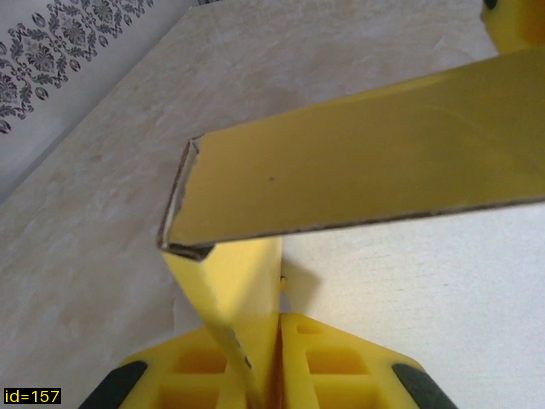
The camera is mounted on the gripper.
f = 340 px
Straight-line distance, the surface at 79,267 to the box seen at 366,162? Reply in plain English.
The estimated distance from the box seen at 366,162 to the surface at 79,267 is 24.9 cm.

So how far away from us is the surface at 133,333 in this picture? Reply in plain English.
Measured from the camera, the surface at 133,333 is 19.0 cm away.

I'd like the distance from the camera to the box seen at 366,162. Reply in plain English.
The camera is separated from the box seen at 366,162 by 4.3 cm.

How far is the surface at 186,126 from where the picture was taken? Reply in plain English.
The distance from the camera to the surface at 186,126 is 31.8 cm.

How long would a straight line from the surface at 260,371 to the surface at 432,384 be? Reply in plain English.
Measured point to point, the surface at 260,371 and the surface at 432,384 are 3.0 cm apart.

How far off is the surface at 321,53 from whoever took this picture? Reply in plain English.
Relative to the camera, the surface at 321,53 sits at a depth of 33.0 cm.

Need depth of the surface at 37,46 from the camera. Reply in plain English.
As far as I can tell, the surface at 37,46 is 37.8 cm from the camera.

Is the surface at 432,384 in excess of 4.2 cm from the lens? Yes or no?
yes

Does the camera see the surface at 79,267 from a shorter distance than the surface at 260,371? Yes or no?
no

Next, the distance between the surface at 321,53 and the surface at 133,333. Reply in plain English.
The Euclidean distance from the surface at 321,53 to the surface at 133,333 measures 29.5 cm.

